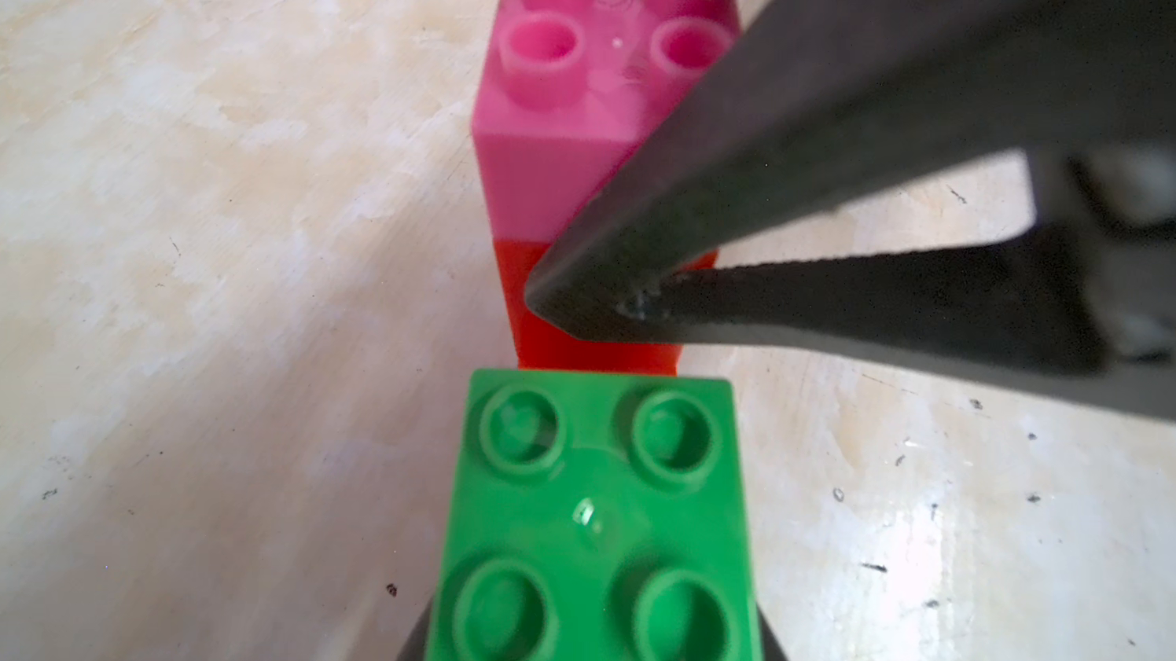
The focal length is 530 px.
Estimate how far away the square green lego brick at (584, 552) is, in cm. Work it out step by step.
Real span ~ 3.2 cm
Opposite edges: (445, 545), (749, 562)
Span in pixels = sqrt((749 - 445)**2 + (562 - 545)**2) = 304 px
Distance from the camera = focal length * real span / span in pixels = 530 * 3.2 / 304 = 5.6 cm
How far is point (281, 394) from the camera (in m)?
0.158
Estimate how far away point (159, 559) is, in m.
0.135
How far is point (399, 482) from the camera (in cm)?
14.6
